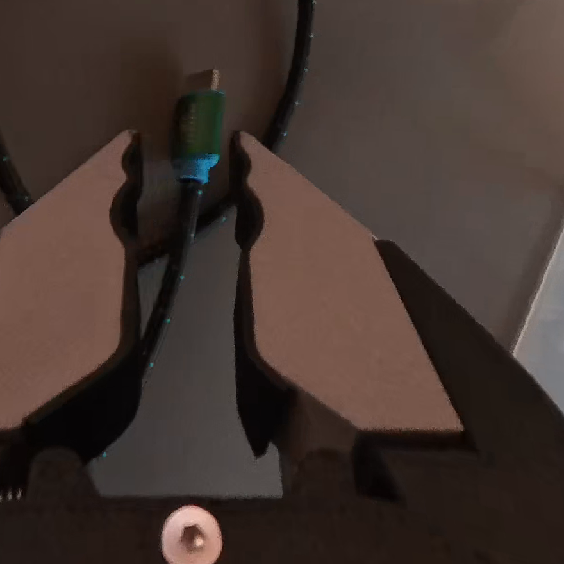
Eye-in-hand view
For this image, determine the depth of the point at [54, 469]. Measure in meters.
About 0.060m.
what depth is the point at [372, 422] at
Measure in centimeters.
7.2cm.
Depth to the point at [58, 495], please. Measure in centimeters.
It's roughly 5.8cm from the lens.
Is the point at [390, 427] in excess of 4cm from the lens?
yes
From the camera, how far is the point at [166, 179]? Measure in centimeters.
Approximately 18.1cm.
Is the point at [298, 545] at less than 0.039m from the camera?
no
